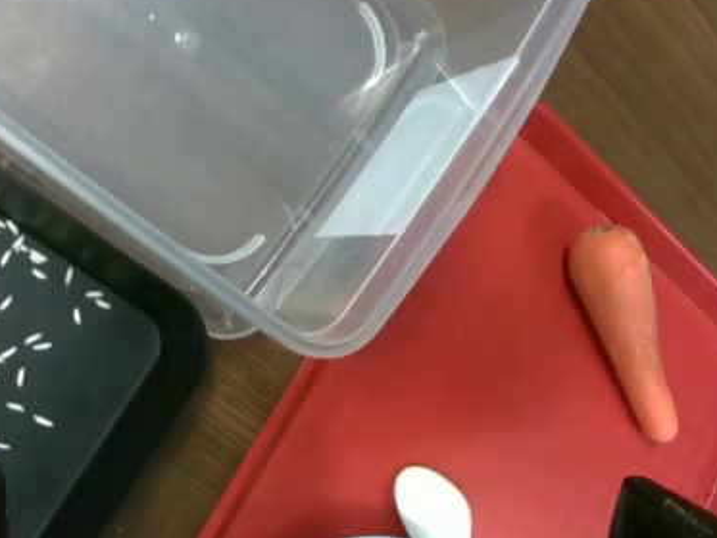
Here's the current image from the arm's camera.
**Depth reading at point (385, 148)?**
Approx. 26.4 centimeters.

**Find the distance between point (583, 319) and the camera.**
Approx. 35.4 centimeters.

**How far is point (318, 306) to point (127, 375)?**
Approx. 9.4 centimeters.

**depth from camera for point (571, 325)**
Approx. 35.0 centimeters.

